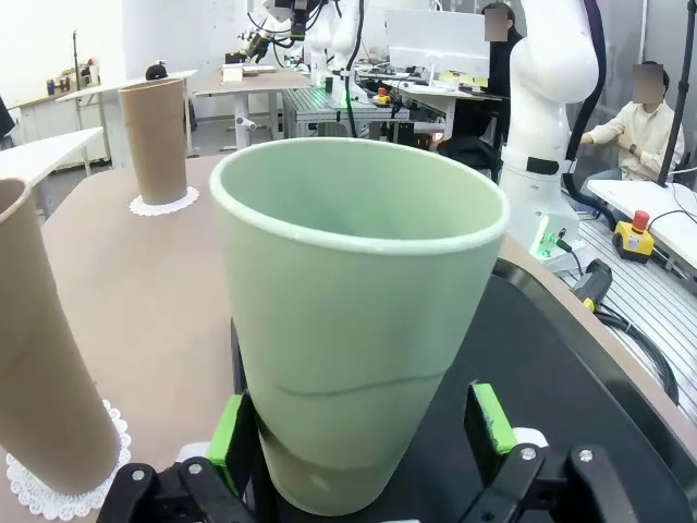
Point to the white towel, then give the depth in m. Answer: I can't tell, because I don't see any white towel.
